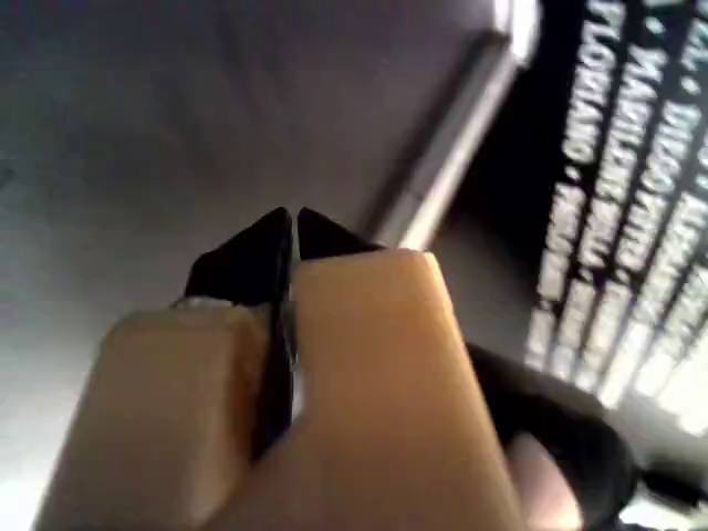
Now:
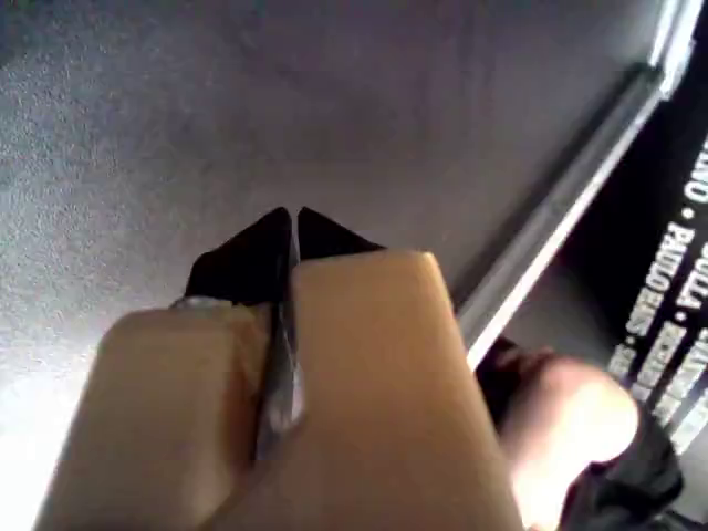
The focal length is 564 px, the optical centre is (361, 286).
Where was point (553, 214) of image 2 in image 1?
[423, 196]
